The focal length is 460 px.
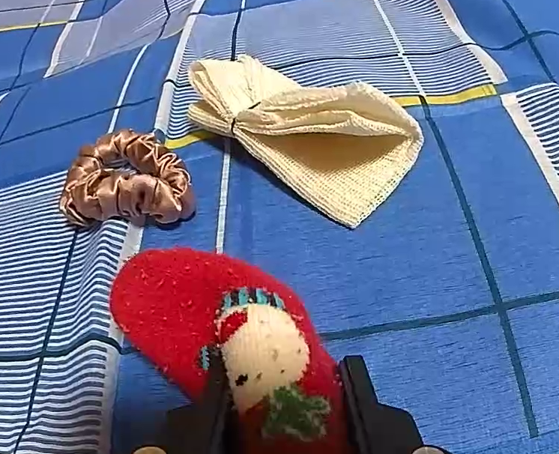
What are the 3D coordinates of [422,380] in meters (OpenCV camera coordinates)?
(0.041, 0.044, 0.124)

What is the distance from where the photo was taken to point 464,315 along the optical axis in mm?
135

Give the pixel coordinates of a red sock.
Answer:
[211,318]

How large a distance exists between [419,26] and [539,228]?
159mm

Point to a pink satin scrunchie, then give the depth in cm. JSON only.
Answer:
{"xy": [127, 188], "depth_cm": 16.9}

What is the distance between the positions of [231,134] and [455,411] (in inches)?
5.53

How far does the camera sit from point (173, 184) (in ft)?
0.585

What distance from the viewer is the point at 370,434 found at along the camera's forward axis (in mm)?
81

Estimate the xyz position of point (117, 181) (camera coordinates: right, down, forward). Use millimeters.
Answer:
(-62, -18, 169)

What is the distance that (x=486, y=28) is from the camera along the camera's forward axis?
23.3 cm

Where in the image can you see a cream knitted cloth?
[317,135]

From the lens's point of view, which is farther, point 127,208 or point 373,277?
point 127,208

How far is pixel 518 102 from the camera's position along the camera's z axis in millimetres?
191

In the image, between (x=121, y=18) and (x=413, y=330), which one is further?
(x=121, y=18)

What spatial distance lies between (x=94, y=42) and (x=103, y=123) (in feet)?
0.764

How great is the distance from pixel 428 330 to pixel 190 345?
7.1 centimetres

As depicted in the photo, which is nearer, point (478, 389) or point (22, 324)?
point (478, 389)

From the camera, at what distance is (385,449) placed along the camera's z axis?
76 mm

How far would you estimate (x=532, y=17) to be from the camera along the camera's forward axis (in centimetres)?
22.7

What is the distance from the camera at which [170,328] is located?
125mm
